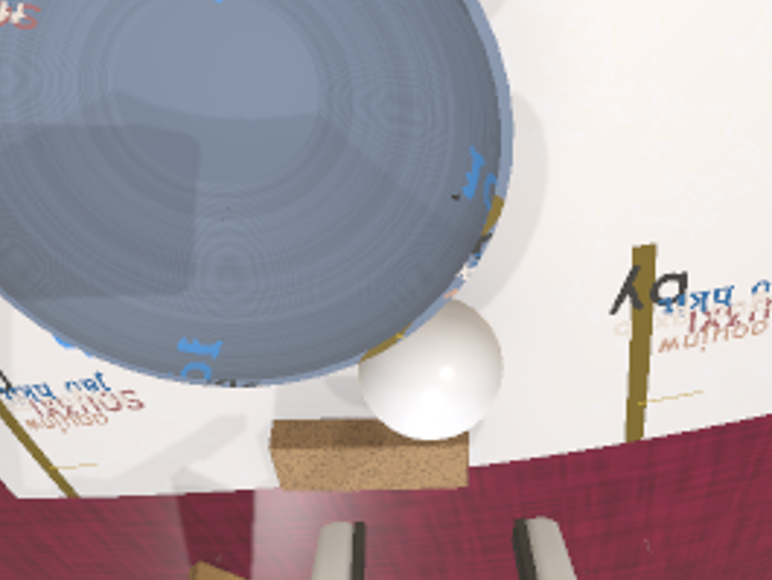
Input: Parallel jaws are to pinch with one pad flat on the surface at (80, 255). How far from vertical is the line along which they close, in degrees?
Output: 41
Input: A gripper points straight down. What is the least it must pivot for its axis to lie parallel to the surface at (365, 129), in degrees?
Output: 59
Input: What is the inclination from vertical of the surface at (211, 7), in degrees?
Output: 89
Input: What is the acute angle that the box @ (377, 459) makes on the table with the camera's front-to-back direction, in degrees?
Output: 86
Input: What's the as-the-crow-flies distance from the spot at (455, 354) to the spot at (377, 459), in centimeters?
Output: 7
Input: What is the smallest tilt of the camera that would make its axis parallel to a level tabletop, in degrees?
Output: 50
